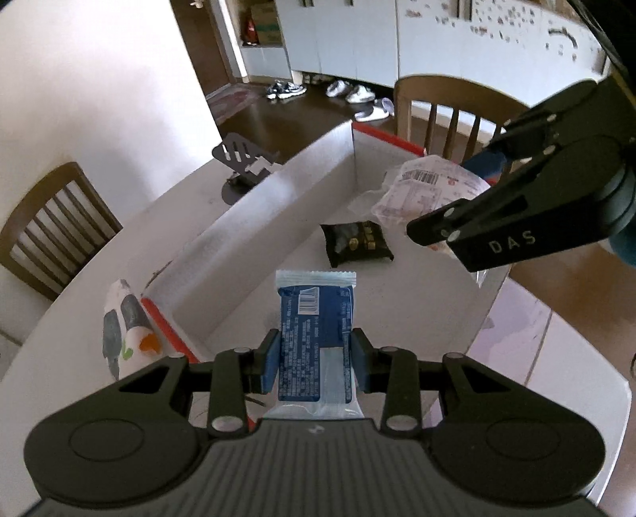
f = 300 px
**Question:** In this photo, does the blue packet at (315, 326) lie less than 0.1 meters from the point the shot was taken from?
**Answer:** no

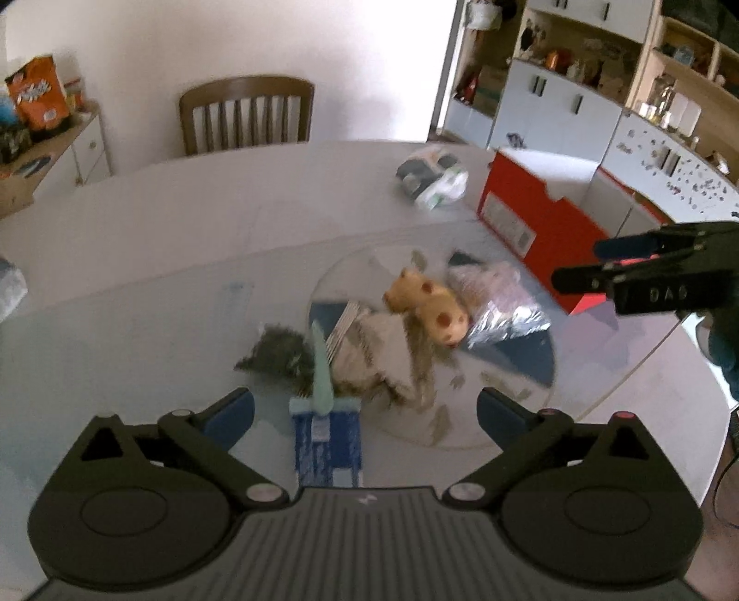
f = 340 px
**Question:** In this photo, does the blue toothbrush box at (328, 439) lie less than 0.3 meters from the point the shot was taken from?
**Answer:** yes

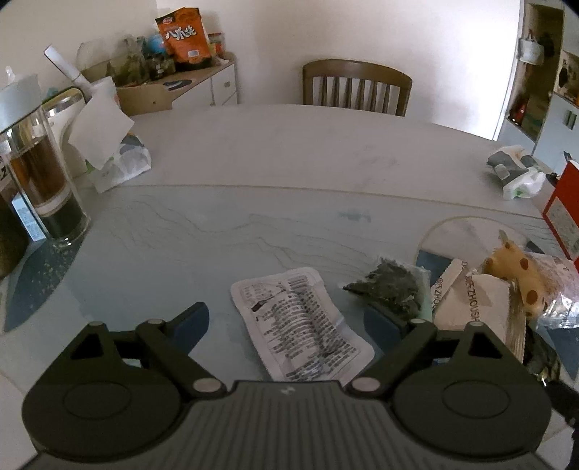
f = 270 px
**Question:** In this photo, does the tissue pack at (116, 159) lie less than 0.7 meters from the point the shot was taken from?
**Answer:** yes

